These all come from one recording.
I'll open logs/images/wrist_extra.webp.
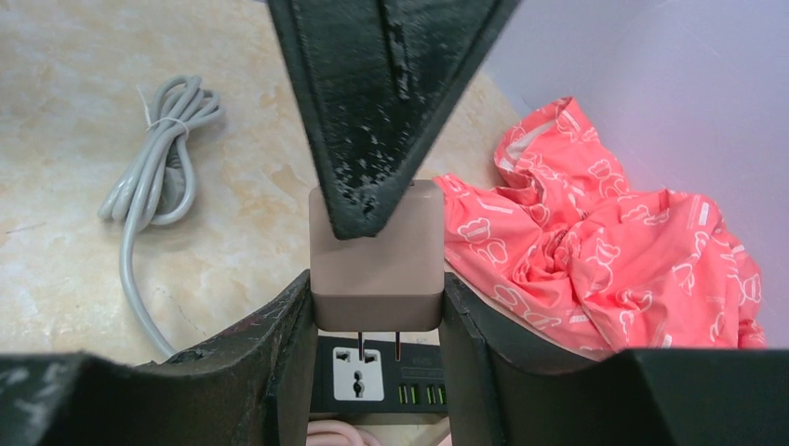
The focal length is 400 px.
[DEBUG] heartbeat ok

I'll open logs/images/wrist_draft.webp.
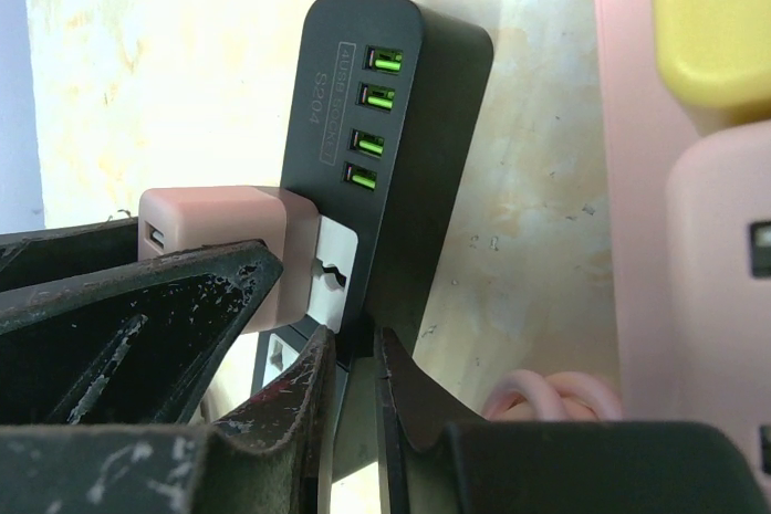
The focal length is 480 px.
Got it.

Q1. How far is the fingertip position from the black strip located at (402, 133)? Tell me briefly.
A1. About 6.3 cm from the black strip located at (402, 133).

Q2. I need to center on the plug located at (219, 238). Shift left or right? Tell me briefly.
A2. Left, as far as I can tell.

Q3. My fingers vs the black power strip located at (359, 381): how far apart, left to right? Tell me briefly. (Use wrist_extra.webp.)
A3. Close to 1.9 cm left.

